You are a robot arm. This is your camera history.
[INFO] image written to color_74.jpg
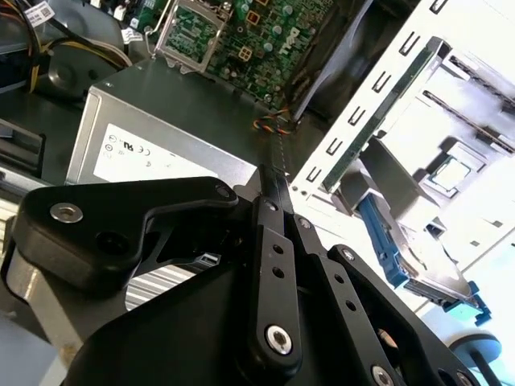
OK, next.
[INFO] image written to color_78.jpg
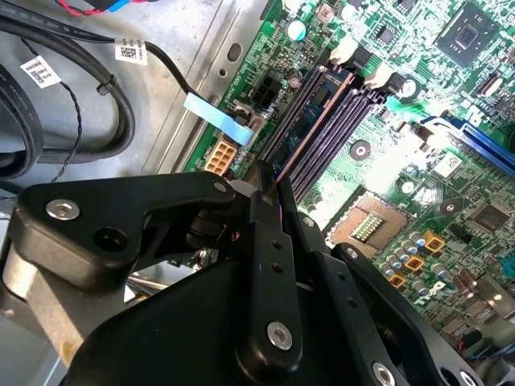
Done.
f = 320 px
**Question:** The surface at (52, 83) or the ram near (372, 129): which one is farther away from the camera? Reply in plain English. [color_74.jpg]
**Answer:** My answer is the surface at (52, 83).

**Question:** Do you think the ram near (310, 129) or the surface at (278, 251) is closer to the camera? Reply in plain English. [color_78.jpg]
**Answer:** the surface at (278, 251)

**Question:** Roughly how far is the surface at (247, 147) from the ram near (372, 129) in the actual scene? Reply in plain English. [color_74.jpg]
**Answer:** Close to 12.1 cm.

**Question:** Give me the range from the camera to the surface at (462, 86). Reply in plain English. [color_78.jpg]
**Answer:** 16.5 cm or so.

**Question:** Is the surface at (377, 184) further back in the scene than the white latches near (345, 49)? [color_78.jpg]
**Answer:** Yes

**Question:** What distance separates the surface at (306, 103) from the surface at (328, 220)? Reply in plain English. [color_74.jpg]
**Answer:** Straight line: 26.4 cm.

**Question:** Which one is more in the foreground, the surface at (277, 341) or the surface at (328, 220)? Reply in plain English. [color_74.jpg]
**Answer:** Pretty sure it's the surface at (277, 341).

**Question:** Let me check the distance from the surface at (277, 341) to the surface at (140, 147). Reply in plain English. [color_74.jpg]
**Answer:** Roughly 18.2 cm in a straight line.

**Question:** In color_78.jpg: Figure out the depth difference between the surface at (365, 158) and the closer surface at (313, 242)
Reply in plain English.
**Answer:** Around 6.6 cm deeper.

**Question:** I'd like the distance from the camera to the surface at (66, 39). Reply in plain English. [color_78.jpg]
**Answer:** Roughly 14.2 cm.

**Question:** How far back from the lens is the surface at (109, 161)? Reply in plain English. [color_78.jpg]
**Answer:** Around 19.1 cm.

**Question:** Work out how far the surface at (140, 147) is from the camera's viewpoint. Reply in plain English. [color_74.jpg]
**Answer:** It's roughly 21.3 cm from the lens.

